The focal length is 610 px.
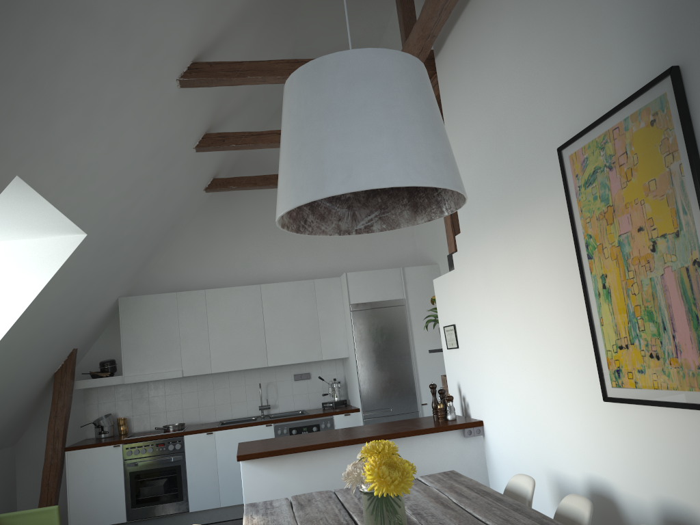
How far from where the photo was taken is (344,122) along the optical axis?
6.39ft

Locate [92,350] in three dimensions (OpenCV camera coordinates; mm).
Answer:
(-2863, 977, 6744)

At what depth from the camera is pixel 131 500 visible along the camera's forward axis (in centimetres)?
587

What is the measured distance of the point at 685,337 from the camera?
7.08 feet

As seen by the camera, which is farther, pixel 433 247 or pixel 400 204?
pixel 433 247

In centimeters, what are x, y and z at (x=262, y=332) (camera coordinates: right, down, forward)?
(-95, 77, 663)

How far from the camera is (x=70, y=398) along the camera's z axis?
20.1 feet

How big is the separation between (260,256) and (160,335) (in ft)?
4.90

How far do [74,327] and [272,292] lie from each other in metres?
2.03

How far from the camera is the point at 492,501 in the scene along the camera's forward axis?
101 inches

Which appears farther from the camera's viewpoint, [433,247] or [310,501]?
[433,247]

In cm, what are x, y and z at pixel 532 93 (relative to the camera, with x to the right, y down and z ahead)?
(94, -87, 312)

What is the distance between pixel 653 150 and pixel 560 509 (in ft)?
4.84

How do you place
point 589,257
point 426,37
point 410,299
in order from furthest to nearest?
point 410,299
point 426,37
point 589,257

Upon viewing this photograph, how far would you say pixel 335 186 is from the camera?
74.6 inches

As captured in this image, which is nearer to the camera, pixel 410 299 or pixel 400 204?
pixel 400 204

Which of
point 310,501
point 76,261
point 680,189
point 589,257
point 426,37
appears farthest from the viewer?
point 76,261

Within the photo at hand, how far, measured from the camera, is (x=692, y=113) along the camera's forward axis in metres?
2.06

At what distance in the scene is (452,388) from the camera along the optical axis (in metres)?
4.75

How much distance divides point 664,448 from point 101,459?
5.20 m

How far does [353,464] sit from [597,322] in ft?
4.25

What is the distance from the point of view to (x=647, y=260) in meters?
2.32

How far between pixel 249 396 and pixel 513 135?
15.3 ft
